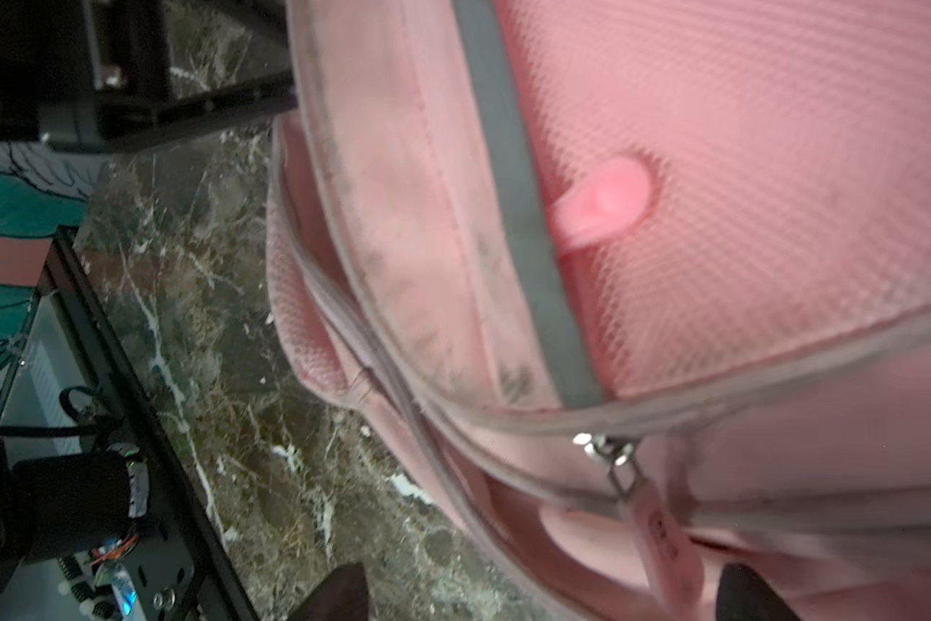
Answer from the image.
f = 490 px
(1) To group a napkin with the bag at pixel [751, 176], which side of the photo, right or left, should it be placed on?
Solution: Right.
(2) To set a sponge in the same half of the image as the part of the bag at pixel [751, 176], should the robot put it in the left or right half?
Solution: Right.
